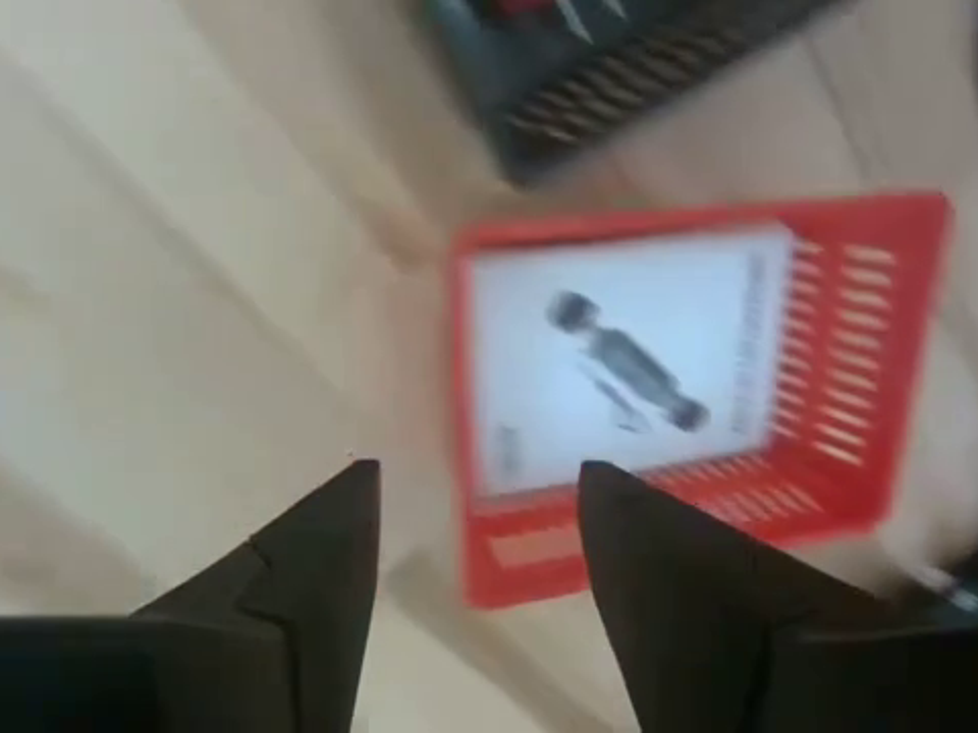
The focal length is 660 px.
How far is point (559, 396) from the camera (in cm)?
24.0
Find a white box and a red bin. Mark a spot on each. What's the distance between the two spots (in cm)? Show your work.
White box: pixel (622, 367), depth ≈ 24.2 cm
Red bin: pixel (844, 440), depth ≈ 23.4 cm
Difference across the image ≈ 8.2 cm
Depth difference = 24.2 - 23.4 = 0.8 cm
Straight-line distance = √(difference across the image² + depth difference²) = √(8.2² + 0.8²) = 8.2 cm
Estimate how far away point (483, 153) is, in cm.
21.2
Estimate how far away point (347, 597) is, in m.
0.08
